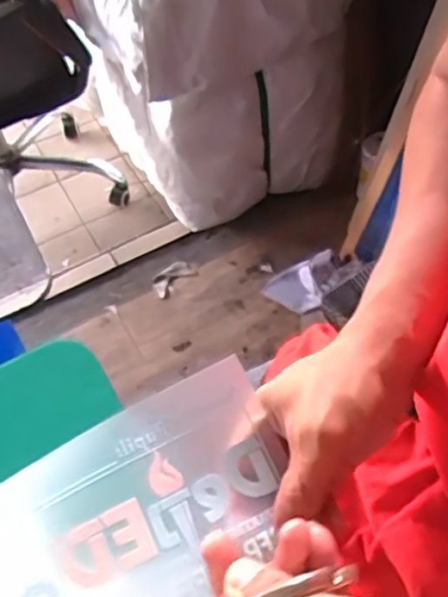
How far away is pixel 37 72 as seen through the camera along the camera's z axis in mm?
1344

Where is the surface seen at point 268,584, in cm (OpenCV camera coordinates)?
(2.0, 12.3, 28.3)

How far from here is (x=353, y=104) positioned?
1508mm

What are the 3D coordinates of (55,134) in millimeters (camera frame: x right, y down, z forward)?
(-527, -514, 1955)

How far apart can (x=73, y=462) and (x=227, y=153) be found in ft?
3.690

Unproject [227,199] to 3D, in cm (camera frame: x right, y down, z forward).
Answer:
(1.0, -23.9, 149.7)

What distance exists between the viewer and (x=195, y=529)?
0.364 meters

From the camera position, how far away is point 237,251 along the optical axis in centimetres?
155.7

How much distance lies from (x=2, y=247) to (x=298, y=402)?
318mm

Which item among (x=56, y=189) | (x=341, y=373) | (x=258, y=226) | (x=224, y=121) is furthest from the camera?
(x=56, y=189)

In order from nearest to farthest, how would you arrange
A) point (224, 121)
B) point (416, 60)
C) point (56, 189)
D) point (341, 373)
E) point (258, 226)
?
1. point (341, 373)
2. point (416, 60)
3. point (224, 121)
4. point (258, 226)
5. point (56, 189)

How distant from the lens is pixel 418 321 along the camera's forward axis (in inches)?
14.61

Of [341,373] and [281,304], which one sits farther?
[281,304]

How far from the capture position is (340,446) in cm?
34.2

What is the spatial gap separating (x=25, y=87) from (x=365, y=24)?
30.28 inches

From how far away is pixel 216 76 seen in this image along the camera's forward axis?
1.228 meters

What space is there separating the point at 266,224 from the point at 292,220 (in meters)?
0.071

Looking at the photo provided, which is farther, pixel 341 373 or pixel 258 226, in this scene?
pixel 258 226

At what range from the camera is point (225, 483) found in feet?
1.225

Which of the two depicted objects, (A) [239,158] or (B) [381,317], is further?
(A) [239,158]

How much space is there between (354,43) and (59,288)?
2.939 ft

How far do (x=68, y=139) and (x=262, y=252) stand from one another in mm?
844

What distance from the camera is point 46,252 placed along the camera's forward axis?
1.701 meters
